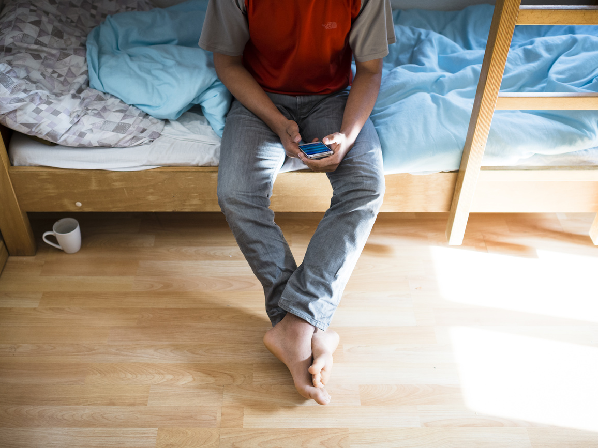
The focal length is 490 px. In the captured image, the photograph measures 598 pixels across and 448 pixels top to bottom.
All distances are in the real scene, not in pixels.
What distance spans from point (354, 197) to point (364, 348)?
0.41 meters

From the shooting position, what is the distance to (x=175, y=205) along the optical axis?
59.6 inches

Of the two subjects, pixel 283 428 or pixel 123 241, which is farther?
pixel 123 241

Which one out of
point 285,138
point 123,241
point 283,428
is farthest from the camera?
point 123,241

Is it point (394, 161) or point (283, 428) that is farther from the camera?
point (394, 161)

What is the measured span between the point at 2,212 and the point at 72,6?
77cm

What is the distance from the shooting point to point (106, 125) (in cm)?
141

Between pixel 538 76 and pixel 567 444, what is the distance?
112 cm

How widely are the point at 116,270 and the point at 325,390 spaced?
31.0 inches

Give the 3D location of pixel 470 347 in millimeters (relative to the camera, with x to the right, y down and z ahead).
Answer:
(461, 333, 1326)

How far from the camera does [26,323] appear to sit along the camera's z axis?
53.7 inches

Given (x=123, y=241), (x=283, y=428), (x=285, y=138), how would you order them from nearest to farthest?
(x=283, y=428), (x=285, y=138), (x=123, y=241)

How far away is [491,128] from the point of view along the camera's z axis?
4.63 ft

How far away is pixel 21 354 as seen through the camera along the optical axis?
1282mm

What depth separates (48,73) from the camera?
147cm

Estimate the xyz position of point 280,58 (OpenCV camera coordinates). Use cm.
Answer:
(-5, -48, 141)

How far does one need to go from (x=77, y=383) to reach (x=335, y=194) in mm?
824

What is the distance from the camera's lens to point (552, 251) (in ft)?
5.31

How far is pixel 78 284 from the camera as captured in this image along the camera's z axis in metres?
1.49

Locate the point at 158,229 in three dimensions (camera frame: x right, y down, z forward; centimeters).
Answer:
(-50, 2, 170)

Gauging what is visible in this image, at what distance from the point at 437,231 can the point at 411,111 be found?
0.45 meters

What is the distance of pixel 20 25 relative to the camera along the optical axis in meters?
1.49
